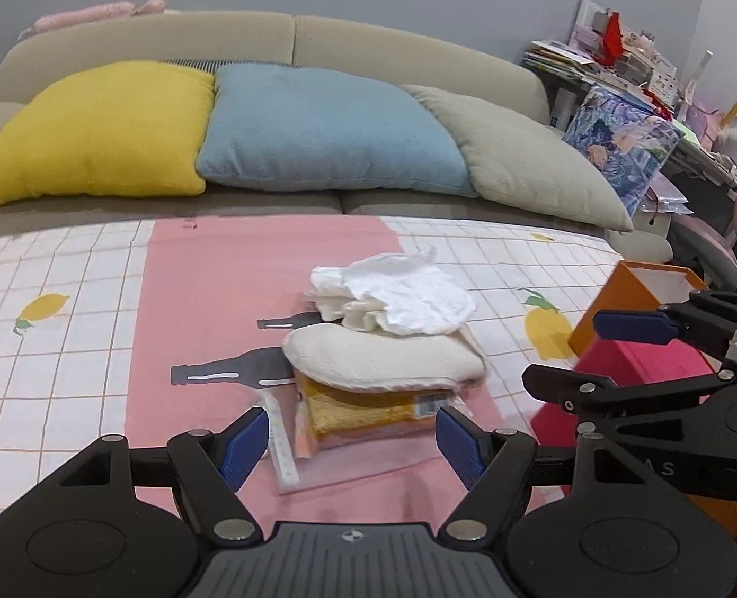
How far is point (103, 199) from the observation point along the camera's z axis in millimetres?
441

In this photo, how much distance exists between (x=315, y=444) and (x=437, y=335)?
12.7 centimetres

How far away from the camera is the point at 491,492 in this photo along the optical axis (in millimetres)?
70

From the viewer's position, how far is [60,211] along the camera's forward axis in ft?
1.343

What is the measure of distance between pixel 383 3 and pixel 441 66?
315mm

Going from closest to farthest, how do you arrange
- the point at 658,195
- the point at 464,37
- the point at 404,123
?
the point at 404,123
the point at 658,195
the point at 464,37

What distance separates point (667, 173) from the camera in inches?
55.59

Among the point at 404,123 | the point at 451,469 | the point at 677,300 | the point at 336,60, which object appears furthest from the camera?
the point at 336,60

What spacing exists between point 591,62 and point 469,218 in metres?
1.139

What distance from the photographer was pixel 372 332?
300 mm

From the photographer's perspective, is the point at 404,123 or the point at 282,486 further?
the point at 404,123

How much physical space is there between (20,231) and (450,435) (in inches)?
22.29

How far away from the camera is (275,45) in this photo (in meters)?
0.943

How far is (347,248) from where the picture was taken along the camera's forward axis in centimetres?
44.7

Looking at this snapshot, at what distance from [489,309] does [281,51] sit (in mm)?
977

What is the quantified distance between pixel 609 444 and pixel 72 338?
367 millimetres

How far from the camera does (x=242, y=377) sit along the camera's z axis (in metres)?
0.287

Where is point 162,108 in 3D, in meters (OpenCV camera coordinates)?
(-0.292, -0.281, 0.467)

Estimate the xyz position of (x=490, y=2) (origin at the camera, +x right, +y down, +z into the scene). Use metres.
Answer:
(0.473, -1.139, 1.139)

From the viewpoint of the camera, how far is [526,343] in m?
0.390

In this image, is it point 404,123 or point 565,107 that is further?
point 565,107

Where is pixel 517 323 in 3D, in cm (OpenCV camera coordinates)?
(16.5, 2.5, 41.3)

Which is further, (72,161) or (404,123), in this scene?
(404,123)
